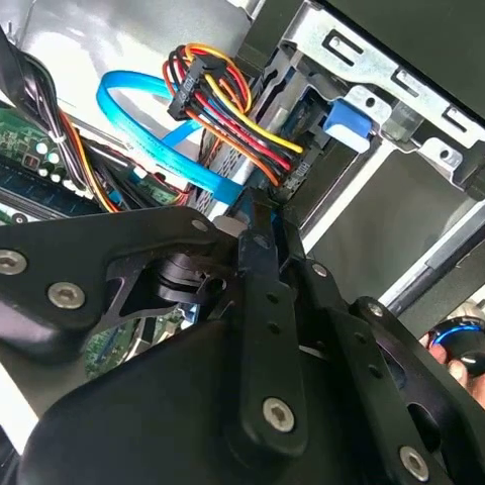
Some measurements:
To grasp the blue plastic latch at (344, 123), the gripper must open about 1.5 centimetres.
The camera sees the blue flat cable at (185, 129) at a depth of 23.1 centimetres.
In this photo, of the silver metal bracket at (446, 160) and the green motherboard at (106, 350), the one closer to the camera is the silver metal bracket.
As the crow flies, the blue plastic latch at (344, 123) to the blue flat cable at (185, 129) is 11.6 centimetres.
